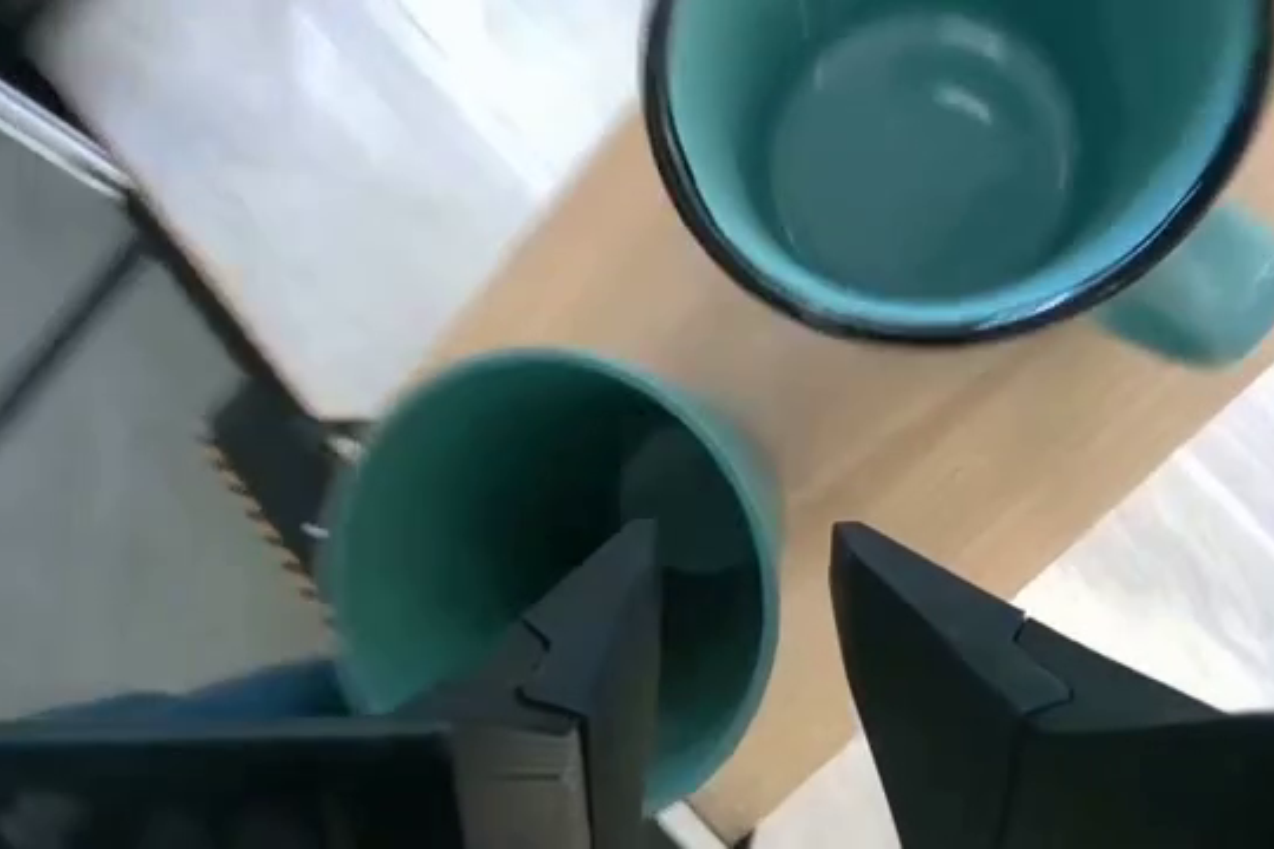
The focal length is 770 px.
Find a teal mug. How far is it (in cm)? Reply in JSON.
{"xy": [944, 163], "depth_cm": 22.0}
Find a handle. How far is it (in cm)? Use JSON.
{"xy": [1211, 298], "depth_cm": 14.5}
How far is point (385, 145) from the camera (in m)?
0.428
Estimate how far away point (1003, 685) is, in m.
0.065
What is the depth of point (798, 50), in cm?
21.1
